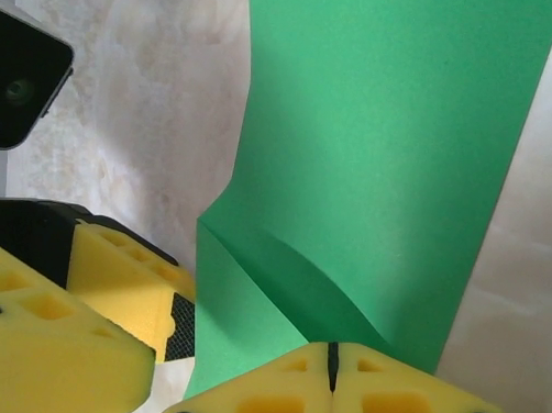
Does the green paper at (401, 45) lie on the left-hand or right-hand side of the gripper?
right
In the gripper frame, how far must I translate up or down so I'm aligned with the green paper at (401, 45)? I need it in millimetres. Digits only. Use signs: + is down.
-62
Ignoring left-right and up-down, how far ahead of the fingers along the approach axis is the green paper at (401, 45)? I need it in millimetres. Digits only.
39
